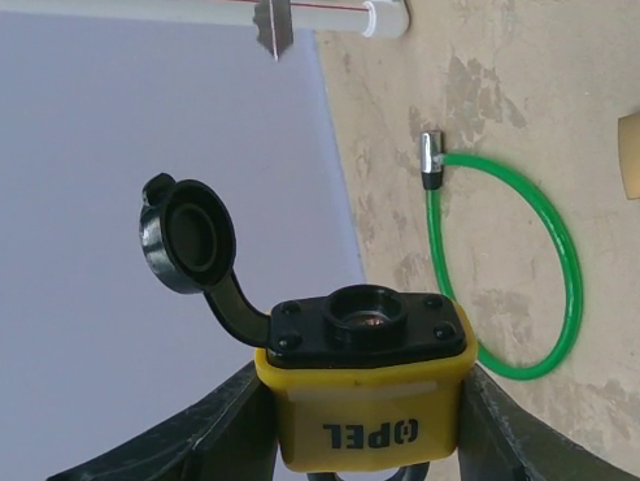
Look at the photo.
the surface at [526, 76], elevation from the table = 0 millimeters.
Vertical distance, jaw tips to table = 290 millimeters.
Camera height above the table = 356 millimeters.
